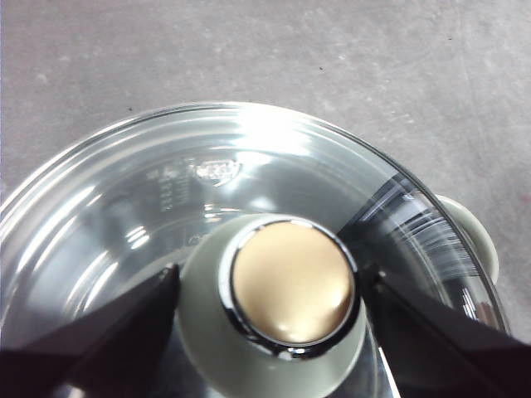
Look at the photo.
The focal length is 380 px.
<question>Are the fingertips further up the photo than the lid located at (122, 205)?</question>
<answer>no</answer>
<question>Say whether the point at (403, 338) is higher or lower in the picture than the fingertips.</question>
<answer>lower</answer>
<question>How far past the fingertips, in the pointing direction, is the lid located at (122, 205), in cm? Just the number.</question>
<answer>6.9</answer>
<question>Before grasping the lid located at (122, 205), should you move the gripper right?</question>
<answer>no</answer>
